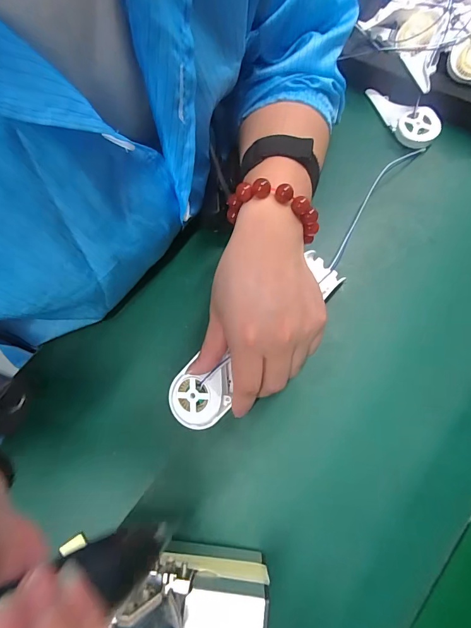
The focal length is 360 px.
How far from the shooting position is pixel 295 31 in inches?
11.41

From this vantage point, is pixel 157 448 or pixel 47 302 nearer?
pixel 47 302

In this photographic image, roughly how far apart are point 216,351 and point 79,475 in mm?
162

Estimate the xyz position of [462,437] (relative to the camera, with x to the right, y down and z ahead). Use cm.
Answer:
(19.4, 10.5, 30.5)

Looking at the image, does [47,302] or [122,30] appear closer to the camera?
[122,30]

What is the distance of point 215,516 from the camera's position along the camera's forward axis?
29.4cm

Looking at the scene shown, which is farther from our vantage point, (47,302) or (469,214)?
(469,214)

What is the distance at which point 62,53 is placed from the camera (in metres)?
0.180

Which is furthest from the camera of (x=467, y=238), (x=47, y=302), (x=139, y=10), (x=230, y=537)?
(x=467, y=238)

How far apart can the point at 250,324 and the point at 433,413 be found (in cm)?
20.1

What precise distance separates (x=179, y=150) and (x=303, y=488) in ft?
0.943

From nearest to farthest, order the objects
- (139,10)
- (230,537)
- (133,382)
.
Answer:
(139,10), (230,537), (133,382)

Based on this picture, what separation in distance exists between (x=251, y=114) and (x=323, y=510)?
0.351 metres

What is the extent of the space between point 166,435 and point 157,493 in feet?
0.153

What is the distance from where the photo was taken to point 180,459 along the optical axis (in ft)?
1.023

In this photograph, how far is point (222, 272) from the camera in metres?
0.264

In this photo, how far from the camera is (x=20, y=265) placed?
0.710ft

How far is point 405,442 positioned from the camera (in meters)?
0.315

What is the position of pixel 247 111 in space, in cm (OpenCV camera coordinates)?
(1.1, -18.5, 32.6)

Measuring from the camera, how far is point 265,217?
0.877 feet

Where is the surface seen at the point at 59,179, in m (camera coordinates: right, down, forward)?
(-0.102, -0.078, 0.207)

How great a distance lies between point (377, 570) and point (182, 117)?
0.365m

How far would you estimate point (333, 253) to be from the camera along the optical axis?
360mm
